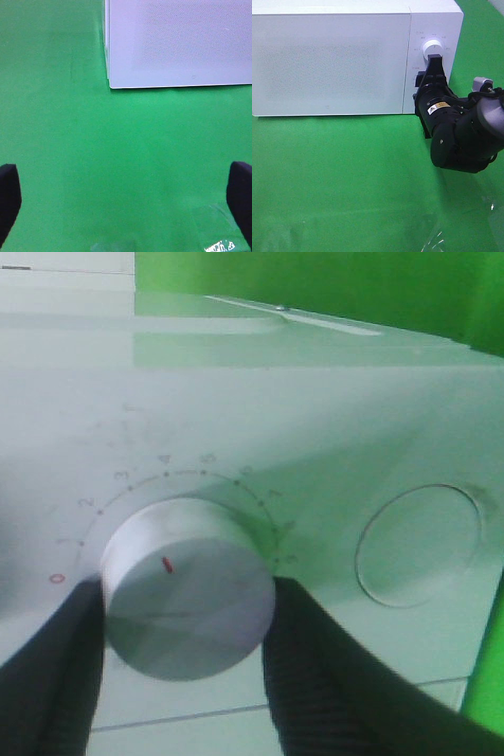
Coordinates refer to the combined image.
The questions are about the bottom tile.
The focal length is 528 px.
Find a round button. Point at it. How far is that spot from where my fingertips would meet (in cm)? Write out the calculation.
Where the fingertips would meet: pixel (178, 624), depth ~ 12.0 cm
Round button: pixel (419, 545), depth ~ 13.6 cm
Forward = object depth - fingertip depth = 13.6 - 12.0 = 1.6 cm
Right of the fingertips ~ 6.2 cm
Down from the fingertips ~ -1.6 cm
Distance = sqrt(forward**2 + right**2 + down**2) = sqrt(1.6**2 + 6.2**2 + (-1.6)**2) = 6.6 cm
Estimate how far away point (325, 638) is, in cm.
9.4
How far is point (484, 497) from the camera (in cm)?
13.4
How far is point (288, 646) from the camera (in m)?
0.10
